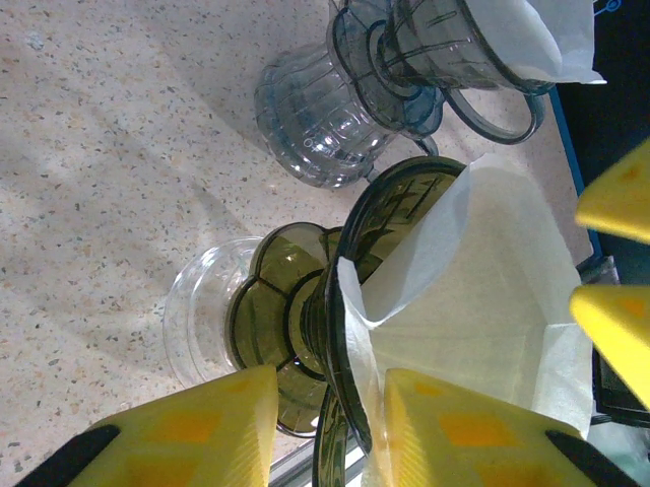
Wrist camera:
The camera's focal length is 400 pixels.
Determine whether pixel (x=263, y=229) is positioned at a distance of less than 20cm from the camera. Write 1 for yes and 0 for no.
0
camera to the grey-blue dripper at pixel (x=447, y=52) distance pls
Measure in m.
0.176m
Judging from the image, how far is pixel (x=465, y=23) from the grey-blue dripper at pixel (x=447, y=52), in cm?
1.9cm
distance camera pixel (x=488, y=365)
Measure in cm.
14.6cm
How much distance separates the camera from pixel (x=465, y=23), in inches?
6.2in
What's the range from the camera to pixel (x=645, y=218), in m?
0.115m
